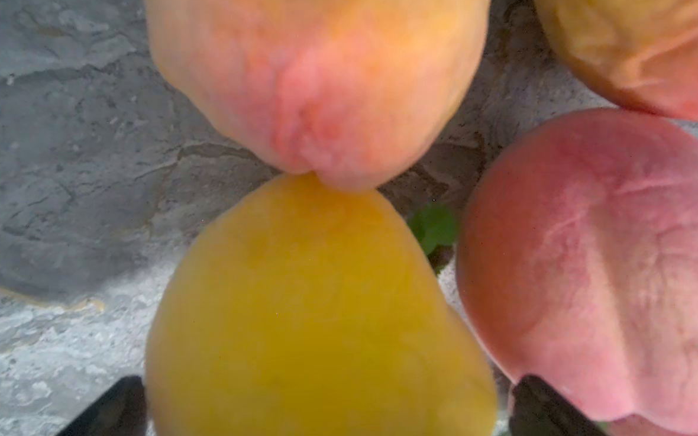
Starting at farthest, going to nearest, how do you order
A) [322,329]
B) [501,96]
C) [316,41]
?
[501,96] → [322,329] → [316,41]

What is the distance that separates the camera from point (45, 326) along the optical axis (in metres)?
0.124

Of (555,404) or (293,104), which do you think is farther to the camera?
(555,404)

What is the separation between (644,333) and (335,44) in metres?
0.083

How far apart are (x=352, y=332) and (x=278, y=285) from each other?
1.5cm

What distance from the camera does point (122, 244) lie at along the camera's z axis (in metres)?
0.120

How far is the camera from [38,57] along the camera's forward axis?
9.7 cm

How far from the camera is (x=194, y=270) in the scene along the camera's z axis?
0.270 ft

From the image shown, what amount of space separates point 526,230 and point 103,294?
0.406 ft

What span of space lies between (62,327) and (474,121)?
5.78 inches

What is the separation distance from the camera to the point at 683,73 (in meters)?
0.084

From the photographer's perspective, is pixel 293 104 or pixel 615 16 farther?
pixel 615 16

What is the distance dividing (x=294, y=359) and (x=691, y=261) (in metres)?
0.077

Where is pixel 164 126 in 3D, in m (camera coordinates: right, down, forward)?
(-0.054, -0.025, 0.111)

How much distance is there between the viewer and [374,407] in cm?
7.4

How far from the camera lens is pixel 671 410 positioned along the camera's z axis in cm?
9.2

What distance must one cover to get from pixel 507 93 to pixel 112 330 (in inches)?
5.90

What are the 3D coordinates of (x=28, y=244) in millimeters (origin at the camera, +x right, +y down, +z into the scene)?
(-94, 7, 113)

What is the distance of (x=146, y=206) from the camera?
4.64 inches

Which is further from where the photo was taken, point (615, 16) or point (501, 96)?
point (501, 96)

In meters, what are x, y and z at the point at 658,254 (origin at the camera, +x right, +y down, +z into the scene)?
(0.061, 0.006, 0.082)

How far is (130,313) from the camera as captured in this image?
0.423 feet

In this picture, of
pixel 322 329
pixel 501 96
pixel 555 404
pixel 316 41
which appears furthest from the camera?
pixel 501 96
